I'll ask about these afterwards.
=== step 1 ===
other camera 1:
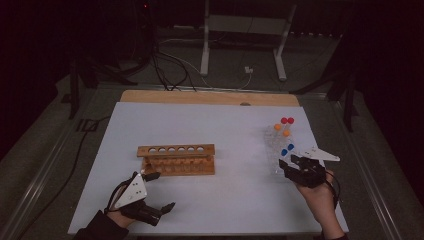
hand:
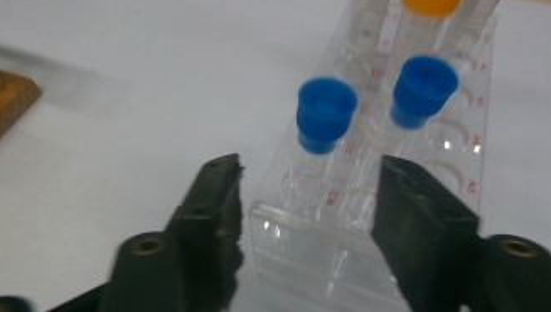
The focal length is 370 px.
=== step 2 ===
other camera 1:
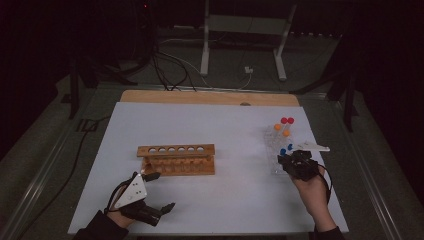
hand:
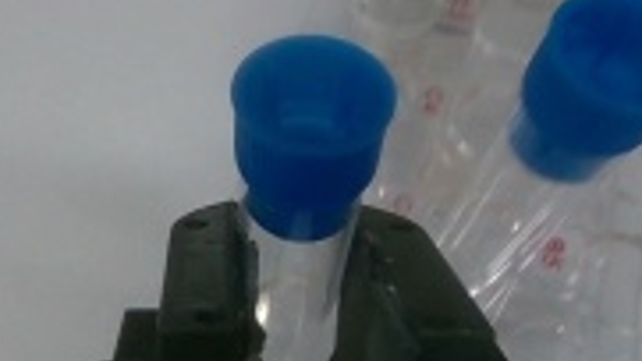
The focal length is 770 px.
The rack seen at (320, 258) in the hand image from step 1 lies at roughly 5.9 in from the camera.
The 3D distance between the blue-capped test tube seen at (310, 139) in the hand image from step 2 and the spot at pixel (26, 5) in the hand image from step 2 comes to 7.8 in.
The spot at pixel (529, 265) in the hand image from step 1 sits 2.5 in from the camera.
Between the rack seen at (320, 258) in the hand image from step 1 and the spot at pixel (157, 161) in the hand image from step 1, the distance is 5.1 in.
